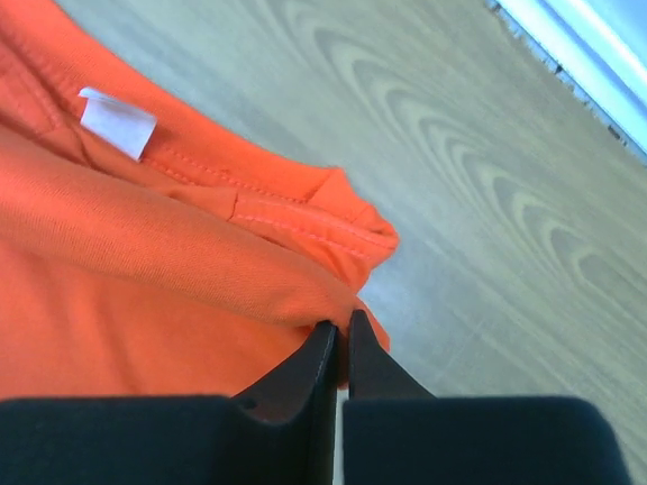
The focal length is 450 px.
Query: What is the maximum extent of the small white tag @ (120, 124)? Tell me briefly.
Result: Roughly 26mm at its longest.
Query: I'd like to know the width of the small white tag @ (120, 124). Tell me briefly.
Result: About 16mm.
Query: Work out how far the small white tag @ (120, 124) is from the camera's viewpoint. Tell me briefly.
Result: It's 175mm away.
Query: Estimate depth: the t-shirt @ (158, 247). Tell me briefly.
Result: The camera is 157mm from the t-shirt @ (158, 247).
